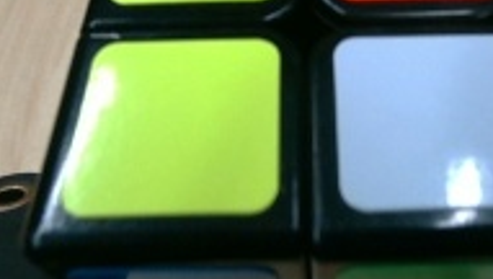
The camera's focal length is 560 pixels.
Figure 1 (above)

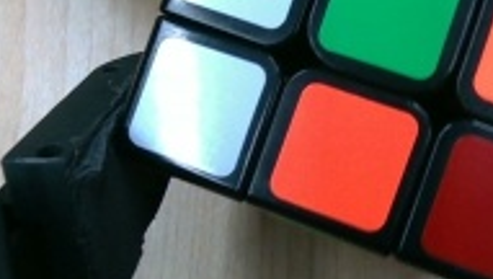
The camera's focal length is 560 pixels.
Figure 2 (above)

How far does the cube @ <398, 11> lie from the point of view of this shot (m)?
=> 0.059
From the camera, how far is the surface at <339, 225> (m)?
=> 0.062
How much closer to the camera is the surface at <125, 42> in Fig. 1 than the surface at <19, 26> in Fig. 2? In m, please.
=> 0.087
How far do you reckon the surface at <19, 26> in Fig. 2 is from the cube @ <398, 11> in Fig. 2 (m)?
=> 0.112
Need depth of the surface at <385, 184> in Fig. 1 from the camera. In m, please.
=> 0.047
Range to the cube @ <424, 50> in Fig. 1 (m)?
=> 0.053
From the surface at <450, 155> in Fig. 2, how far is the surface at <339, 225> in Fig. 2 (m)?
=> 0.014
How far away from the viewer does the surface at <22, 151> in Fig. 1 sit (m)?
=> 0.198
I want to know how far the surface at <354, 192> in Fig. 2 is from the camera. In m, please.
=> 0.061
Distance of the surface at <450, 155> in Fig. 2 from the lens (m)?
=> 0.058
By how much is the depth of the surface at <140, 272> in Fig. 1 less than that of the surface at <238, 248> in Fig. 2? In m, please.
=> 0.070
